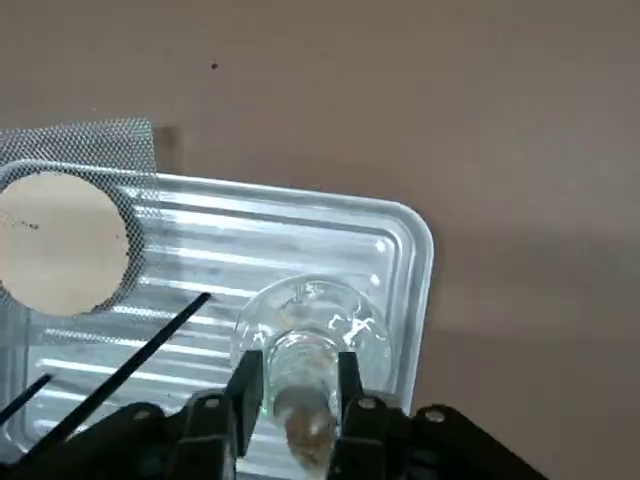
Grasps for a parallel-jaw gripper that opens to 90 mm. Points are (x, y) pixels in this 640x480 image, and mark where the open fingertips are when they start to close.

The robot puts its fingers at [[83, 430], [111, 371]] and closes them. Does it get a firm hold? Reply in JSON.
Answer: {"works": true}

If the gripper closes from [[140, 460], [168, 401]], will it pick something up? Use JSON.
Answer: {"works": false, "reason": "misses"}

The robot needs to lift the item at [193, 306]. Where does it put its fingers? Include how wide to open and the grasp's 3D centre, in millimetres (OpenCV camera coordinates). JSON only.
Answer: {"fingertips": [[58, 354], [141, 440]], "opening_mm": 46, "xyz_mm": [-86, 59, 150]}

